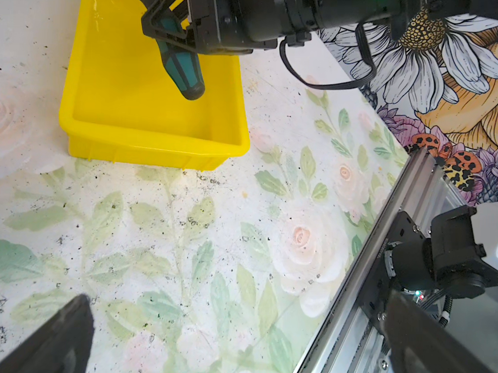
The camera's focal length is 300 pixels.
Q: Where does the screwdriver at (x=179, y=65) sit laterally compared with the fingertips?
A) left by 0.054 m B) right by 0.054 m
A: A
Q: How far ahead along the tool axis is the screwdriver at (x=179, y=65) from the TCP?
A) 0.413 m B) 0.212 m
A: B
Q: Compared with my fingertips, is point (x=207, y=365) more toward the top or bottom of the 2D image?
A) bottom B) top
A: A
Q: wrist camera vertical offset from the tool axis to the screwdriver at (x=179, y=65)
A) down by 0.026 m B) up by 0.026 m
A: B
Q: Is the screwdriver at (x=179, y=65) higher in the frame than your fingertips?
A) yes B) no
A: A
